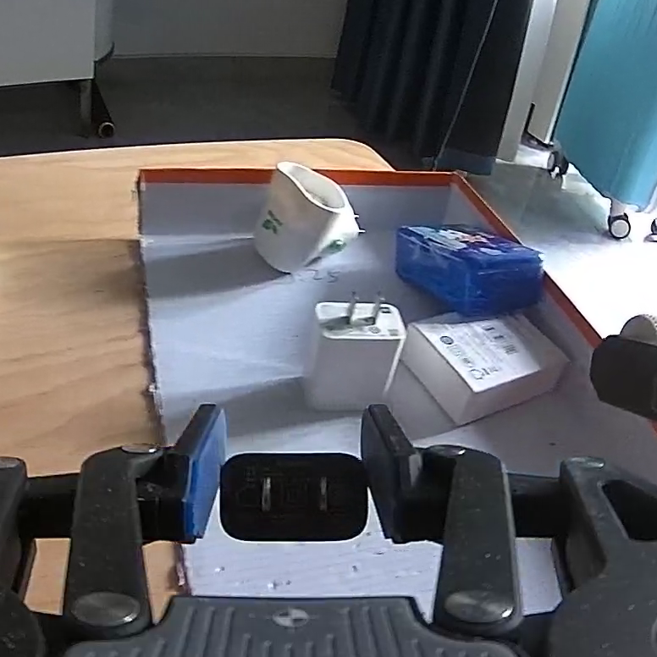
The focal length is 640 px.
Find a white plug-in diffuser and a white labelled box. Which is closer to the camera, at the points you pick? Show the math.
White plug-in diffuser: pixel (299, 228), depth ≈ 34.4 cm
White labelled box: pixel (485, 363), depth ≈ 29.3 cm
Compare the depths: 29.3 < 34.4
Closer: white labelled box
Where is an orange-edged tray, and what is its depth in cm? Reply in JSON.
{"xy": [214, 325], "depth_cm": 32.6}
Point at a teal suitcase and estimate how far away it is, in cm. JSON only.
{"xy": [646, 96], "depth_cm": 112.3}
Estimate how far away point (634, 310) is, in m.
1.062
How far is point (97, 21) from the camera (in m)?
1.070
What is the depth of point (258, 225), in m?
0.368
